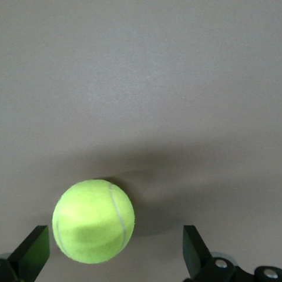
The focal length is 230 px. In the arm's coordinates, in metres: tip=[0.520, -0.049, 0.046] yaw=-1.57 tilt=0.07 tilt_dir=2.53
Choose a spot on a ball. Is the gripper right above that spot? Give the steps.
Ball: pixel (93, 221)
Spot straight below the gripper: (116, 228)
Gap right in the image ≈ -0.016 m
Gap up in the image ≈ 0.007 m
Image right, in the arm's axes = (cos(yaw), sin(yaw)) = (cos(-1.57), sin(-1.57)) = (0.001, -1.000)
Image up, in the arm's axes = (-sin(yaw), cos(yaw)) = (1.000, 0.001)
Move = gap right · image right + gap up · image up = -0.016 · (0.001, -1.000) + 0.007 · (1.000, 0.001) = (0.007, 0.016) m
Target = tip + move = (0.520, -0.049) + (0.007, 0.016) = (0.527, -0.033) m
Length of the move = √(0.007² + 0.016²) = 0.017 m
Lined up (within 0.02 m)? 0.017 < 0.02, so yes
